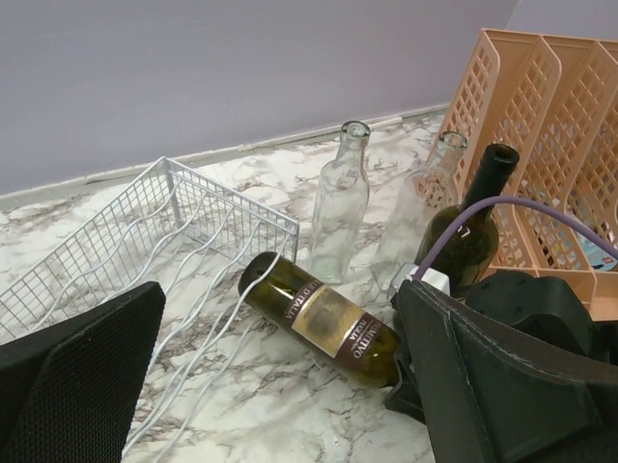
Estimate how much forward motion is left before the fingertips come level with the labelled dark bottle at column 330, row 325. Around 0.136m forward.
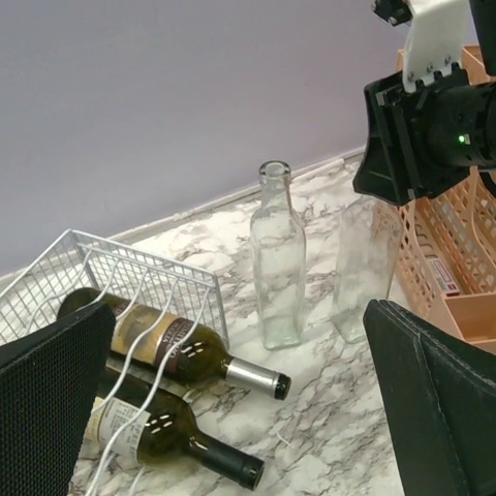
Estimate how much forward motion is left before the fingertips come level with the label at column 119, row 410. Around 0.084m forward.
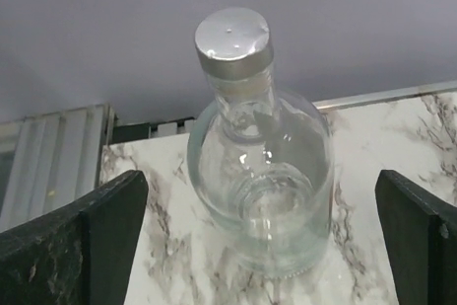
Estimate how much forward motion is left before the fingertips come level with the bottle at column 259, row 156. Around 0.061m forward.
